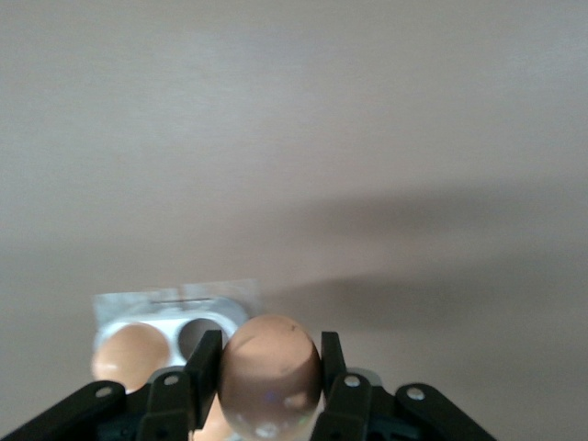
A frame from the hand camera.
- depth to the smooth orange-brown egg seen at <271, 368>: 135 mm
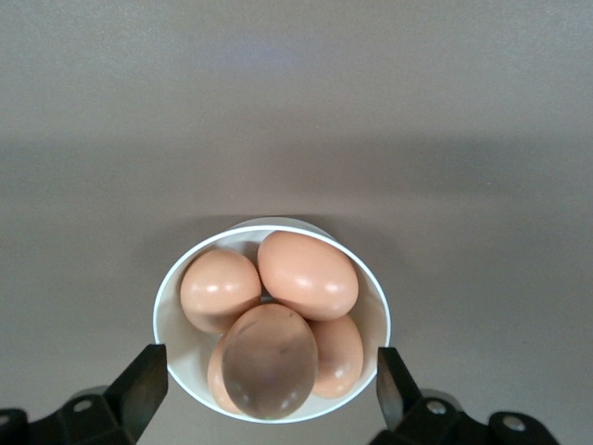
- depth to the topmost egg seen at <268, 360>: 143 mm
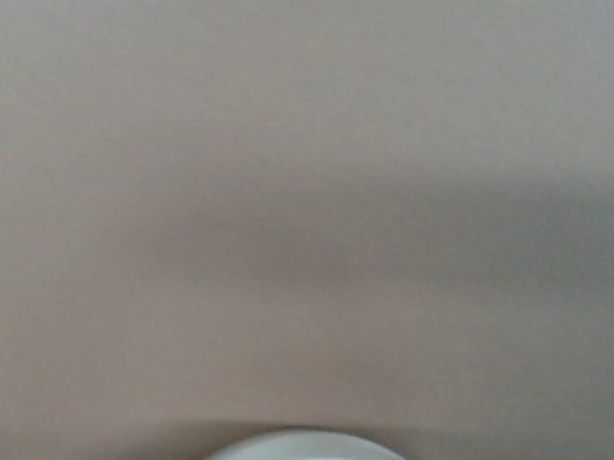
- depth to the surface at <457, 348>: 265 mm
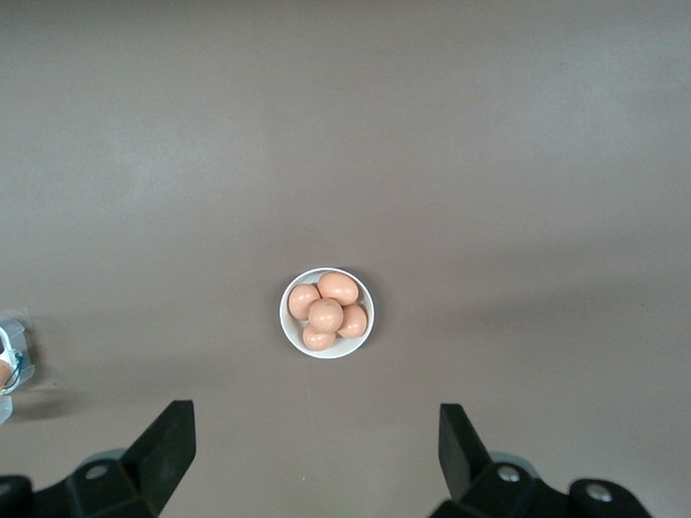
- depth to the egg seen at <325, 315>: 504 mm
